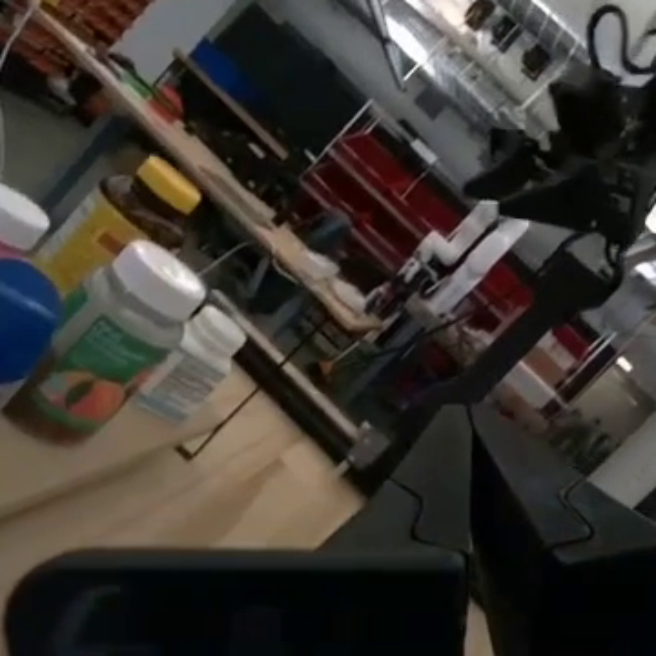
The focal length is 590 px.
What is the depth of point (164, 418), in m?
0.442
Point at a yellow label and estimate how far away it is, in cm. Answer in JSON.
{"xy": [93, 235], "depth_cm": 42.1}
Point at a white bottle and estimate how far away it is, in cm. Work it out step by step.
Pixel: (183, 381)
Edge pixels: (158, 417), (229, 319)
Apparent size = √((229 − 158)² + (417 − 319)²) = 121 px
Physical size ≈ 9.2 cm
Depth = focal length × physical size ÷ apparent size = 590 × 9.2 ÷ 121 = 44.9 cm
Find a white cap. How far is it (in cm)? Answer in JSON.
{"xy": [0, 210], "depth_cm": 33.3}
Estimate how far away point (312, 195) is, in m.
3.688
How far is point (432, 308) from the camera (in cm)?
231.1
